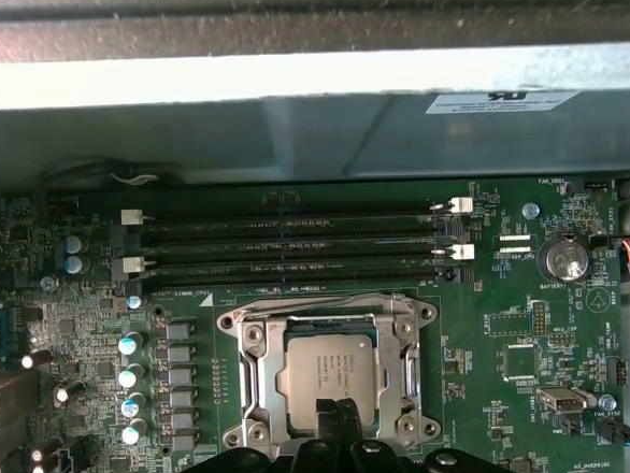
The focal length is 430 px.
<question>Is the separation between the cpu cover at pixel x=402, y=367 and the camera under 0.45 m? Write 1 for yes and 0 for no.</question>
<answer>1</answer>
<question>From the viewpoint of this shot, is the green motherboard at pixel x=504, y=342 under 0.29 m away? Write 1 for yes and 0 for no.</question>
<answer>1</answer>
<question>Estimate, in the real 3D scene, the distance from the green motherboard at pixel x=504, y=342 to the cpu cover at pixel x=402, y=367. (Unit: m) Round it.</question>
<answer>0.05 m</answer>
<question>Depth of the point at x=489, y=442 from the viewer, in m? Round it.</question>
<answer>0.20 m</answer>
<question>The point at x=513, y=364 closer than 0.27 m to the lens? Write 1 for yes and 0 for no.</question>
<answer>1</answer>
